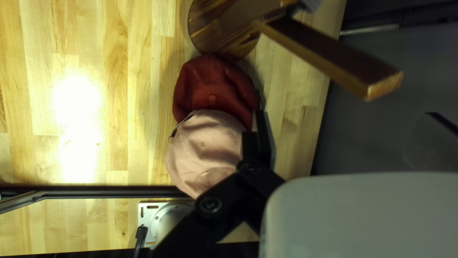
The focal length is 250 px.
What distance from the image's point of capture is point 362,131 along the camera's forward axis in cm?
54.6

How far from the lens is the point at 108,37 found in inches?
20.13

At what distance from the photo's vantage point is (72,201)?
23.21 inches

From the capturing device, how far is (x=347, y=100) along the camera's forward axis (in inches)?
23.15

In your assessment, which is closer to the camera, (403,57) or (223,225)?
(223,225)

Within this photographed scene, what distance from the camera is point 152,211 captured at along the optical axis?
0.630 meters

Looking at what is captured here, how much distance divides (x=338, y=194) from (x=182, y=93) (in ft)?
1.475

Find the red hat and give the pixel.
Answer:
[213,86]

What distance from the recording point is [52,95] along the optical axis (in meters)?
0.520

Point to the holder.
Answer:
(221, 28)

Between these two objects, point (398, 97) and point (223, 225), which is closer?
point (223, 225)

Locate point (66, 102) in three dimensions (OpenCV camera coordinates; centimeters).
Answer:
(-34.1, -6.2, 52.9)

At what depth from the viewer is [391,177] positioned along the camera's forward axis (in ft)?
0.249

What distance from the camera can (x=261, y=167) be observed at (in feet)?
0.333

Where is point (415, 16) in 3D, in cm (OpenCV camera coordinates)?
(31.2, -19.2, 42.0)

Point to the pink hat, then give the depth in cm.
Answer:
(204, 150), 44.7 cm

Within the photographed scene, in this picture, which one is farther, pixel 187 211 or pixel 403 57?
pixel 187 211

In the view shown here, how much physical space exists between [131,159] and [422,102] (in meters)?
0.586

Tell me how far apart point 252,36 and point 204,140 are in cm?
25.8

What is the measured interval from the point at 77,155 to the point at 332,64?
0.561 m
